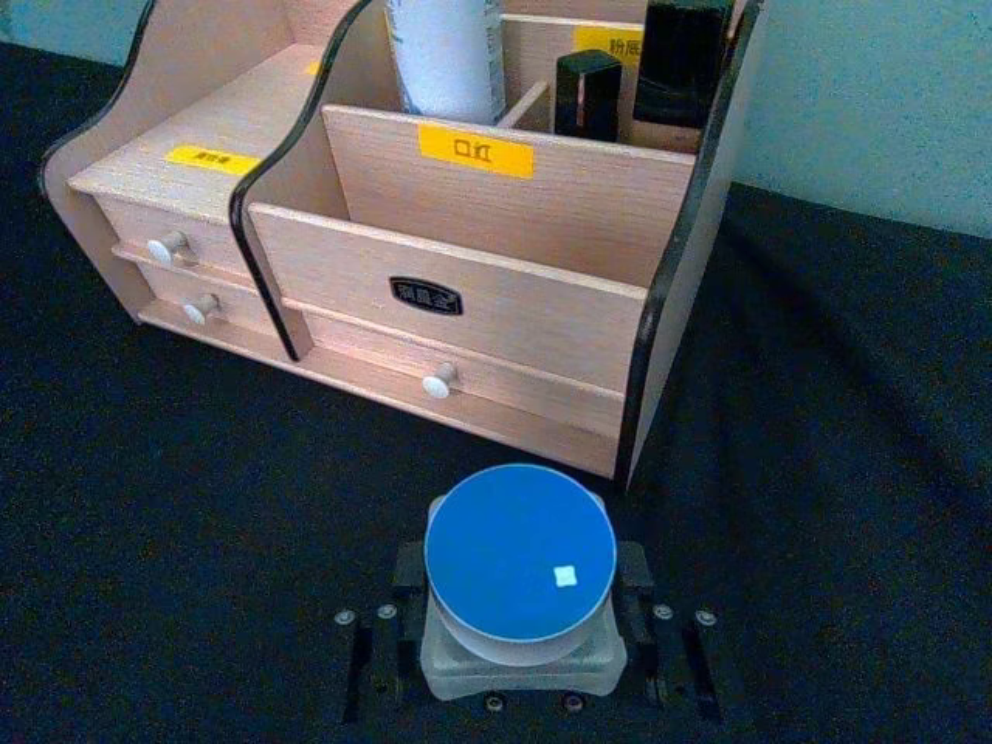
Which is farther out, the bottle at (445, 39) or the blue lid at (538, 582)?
bottle

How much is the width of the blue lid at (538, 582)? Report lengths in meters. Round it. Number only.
0.04

